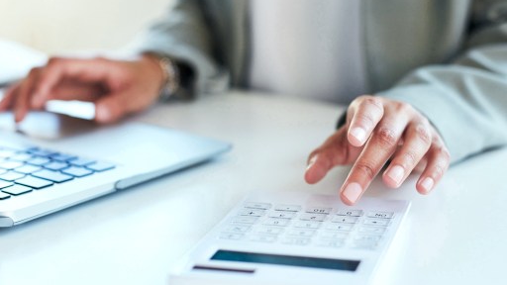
1. Which is at less depth: the laptop key near [52, 176] or the wristwatch? Tell me briefly.
The laptop key is closer to the camera.
2. What's the length of the vector from the wristwatch near [168, 76] to the white calculator near [290, 255]? A rough figure will do. Tell me briefly.
roughly 50 cm
3. Length of the calculator display screen? A rough figure will do. Tell me briefly.
About 8 cm, I think.
4. Depth estimate for the laptop keyboard, please. A rough figure will do. Tell me briefly.
About 86 cm.
